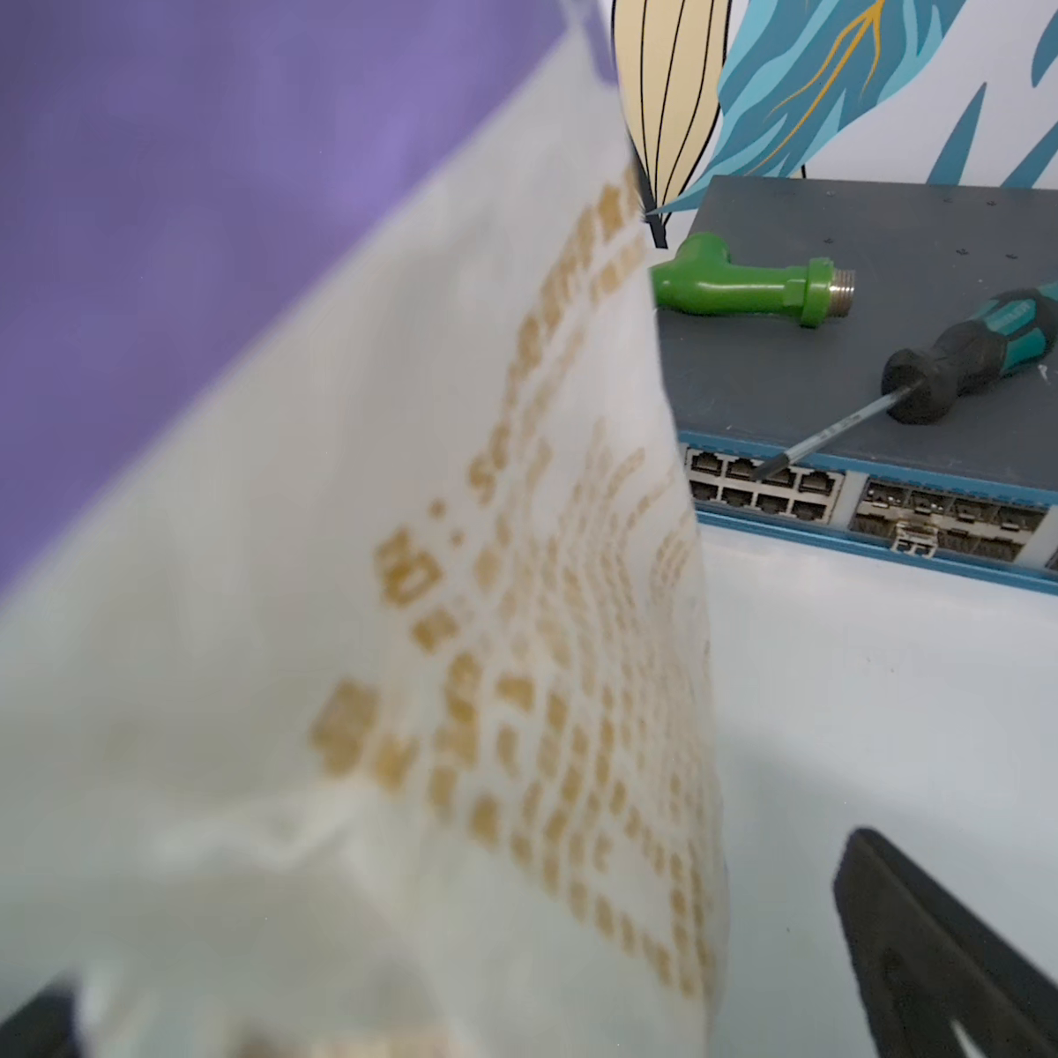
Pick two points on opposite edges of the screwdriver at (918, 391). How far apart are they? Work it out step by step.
Actual size ≈ 2.8 cm
Opposite edges: (895, 352), (936, 420)
Size in pixels = √((936 - 895)² + (420 - 352)²) = 79 px
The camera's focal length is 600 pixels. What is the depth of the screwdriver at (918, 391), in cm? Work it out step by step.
Distance from the camera = focal length × actual size / size in pixels = 600 × 2.8 / 79 = 21.3 cm
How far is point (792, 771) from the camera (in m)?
0.187
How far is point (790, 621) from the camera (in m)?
0.225
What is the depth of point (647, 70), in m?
0.418
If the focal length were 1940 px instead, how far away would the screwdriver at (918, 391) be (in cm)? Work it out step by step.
Distance from the camera = focal length × actual size / size in pixels = 1940 × 2.8 / 79 = 68.8 cm
